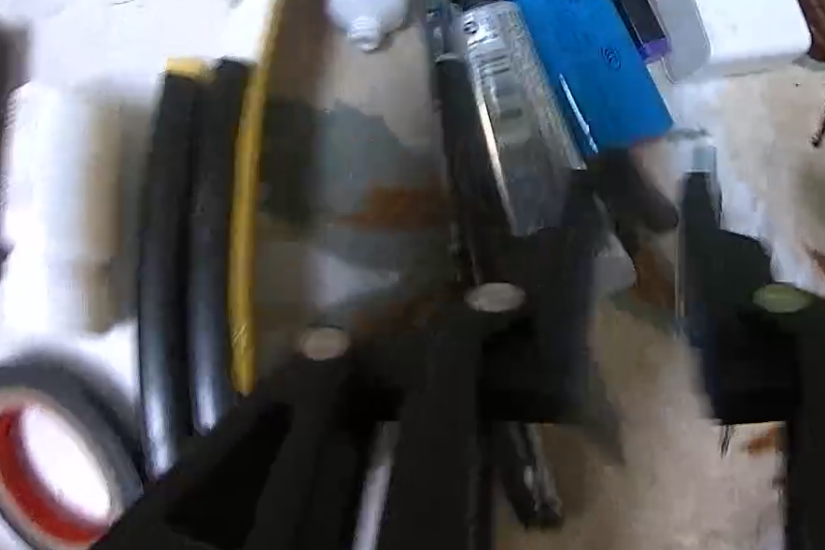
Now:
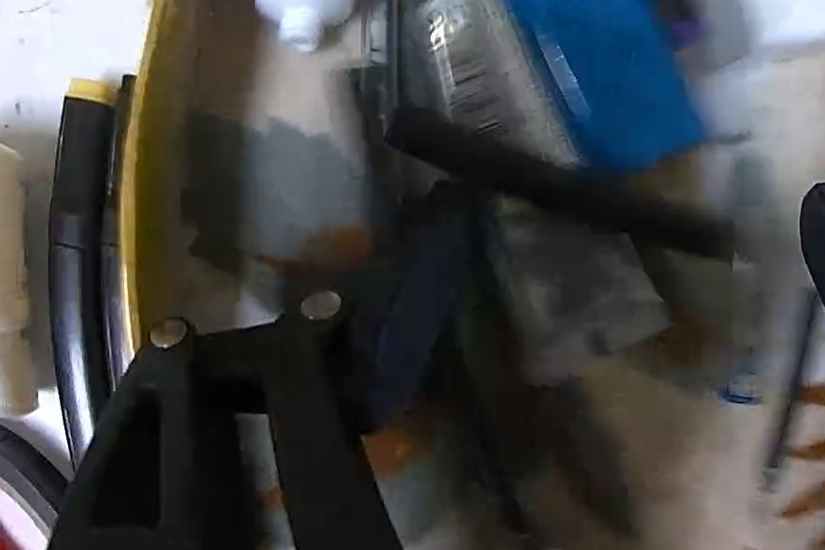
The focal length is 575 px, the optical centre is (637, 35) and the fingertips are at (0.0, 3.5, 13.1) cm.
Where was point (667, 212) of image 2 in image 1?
[638, 188]
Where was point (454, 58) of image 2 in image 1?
[484, 57]
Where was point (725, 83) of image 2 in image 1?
[686, 91]
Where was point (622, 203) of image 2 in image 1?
[603, 179]
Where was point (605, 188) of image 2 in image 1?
[595, 160]
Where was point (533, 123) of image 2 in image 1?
[542, 110]
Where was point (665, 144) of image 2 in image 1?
[639, 135]
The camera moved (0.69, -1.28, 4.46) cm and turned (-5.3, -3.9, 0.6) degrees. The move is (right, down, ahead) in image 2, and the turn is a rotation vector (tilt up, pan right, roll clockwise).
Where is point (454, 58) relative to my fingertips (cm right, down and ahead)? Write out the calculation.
In image 1: (484, 57)
Lens distortion: small
With the camera's turn undone = (484, 57) rotated by (5.3, 3.9, -0.6) degrees = (525, 5)
Disparity in x = 525 - 454 = 71 px
Pixels from centre = 525 - 637 = -112 px
Depth = (focal length × move right - pixels from centre × move ahead) / disparity = (575 × 0.69 - (-112) × 4.46) / 71 = (396.75 - (-499.52)) / 71 = 896.27 / 71 = 12.6 cm
Right of the camera ≈ -4.2 cm
Down from the camera ≈ 0.5 cm
From the fingertips = (right, down, depth) - fingertips = (-4.2, 0.5, 12.6) - (0.0, 3.5, 13.1) = (-4.2, -3.0, -0.5) cm
Between the fingers? no
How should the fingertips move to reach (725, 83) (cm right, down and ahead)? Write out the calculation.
In image 1: (686, 91)
Lens distortion: small
With the camera's turn undone = (686, 91) rotated by (5.3, 3.9, -0.6) degrees = (726, 37)
Disparity in y = 37 - 83 = -46 px
Pixels from centre = 37 - 35 = 2 px
Depth = (focal length × move down - pixels from centre × move ahead) / disparity = (575 × (-1.28) - 2 × 4.46) / (-46) = (-736 - 8.92) / (-46) = -744.92 / (-46) = 16.2 cm
Right of the camera = (x - centre x) × depth / focal length = (725 - 637) × 16.2 / 575 = 2.5 cm
Down from the camera = (y - centre y) × depth / focal length = (83 - 35) × 16.2 / 575 = 1.4 cm
From the fingertips = (right, down, depth) - fingertips = (2.5, 1.4, 16.2) - (0.0, 3.5, 13.1) = (2.5, -2.1, 3.1) cm
Between the fingers? no
